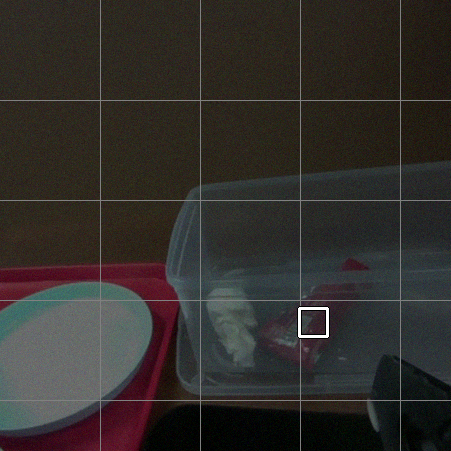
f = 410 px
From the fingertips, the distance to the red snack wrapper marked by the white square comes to 0.210 metres.
